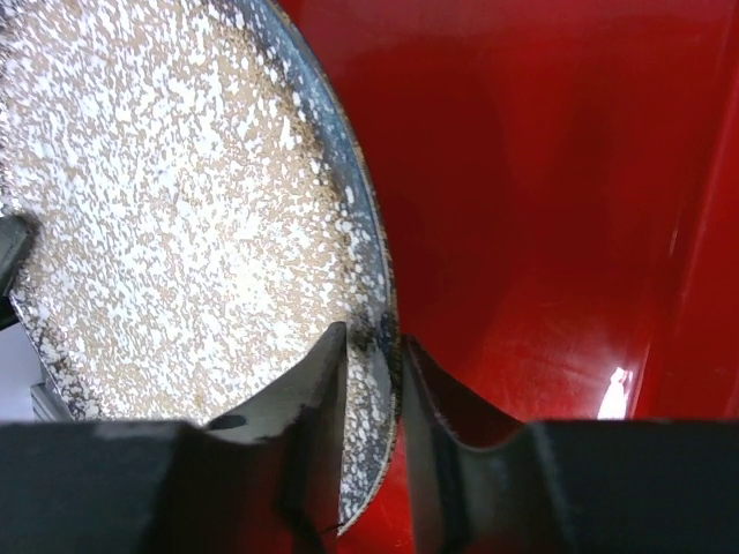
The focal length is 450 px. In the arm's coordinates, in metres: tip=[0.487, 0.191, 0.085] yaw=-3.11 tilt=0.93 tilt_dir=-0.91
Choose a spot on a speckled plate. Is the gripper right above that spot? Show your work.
Speckled plate: pixel (268, 22)
Spot straight below the gripper: (368, 340)
Error right in the picture: about -0.014 m
Error up in the picture: about 0.094 m
Picture right, in the arm's axes = (cos(yaw), sin(yaw)) = (cos(-3.11), sin(-3.11)) = (-1.000, -0.032)
Picture up, in the arm's axes = (-sin(yaw), cos(yaw)) = (0.032, -1.000)
Move = error right * picture right + error up * picture up = -0.014 * (-1.000, -0.032) + 0.094 * (0.032, -1.000) = (0.017, -0.094) m
Target = tip + move = (0.487, 0.191) + (0.017, -0.094) = (0.504, 0.097) m
Distance to move = sqrt(0.017^2 + (-0.094)^2) = 0.096 m
Lined up (within 0.02 m)? 0.096 >= 0.02, so no
